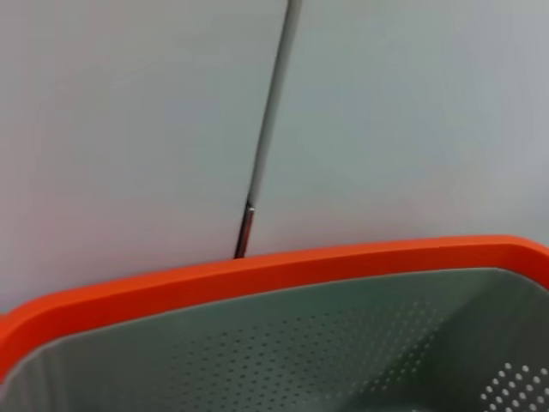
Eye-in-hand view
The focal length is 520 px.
- At what distance from the camera does the point at (112, 100) appear?
- 21.9 cm
- Estimate the extra distance from the camera to the point at (485, 171) compared with the point at (216, 213).
- 7.4 cm
- Identify whichever of the point at (477, 154) and the point at (340, 16) lies farther from the camera.
- the point at (477, 154)
- Estimate depth: the point at (76, 258).
- 26.3 cm
- What's the length of the vector from the point at (340, 16) to the point at (76, 258)?
- 17.1 cm
- dist the point at (477, 154) to the point at (485, 171)?
- 2.2 cm
